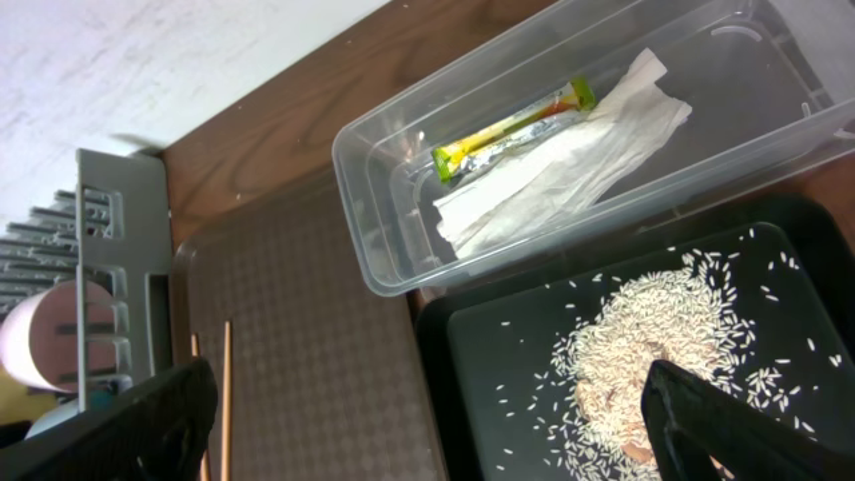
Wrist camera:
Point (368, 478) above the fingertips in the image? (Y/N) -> N
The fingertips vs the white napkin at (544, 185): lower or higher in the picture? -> lower
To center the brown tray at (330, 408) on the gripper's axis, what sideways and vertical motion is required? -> 8.8 cm left, then 23.7 cm down
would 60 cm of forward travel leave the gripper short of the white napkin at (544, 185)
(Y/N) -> N
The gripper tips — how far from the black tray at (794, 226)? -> 30.5 cm
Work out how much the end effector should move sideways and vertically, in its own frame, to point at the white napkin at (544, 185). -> 9.3 cm right, then 3.2 cm down
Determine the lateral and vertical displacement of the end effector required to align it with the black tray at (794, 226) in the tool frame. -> 23.9 cm right, then 3.7 cm down
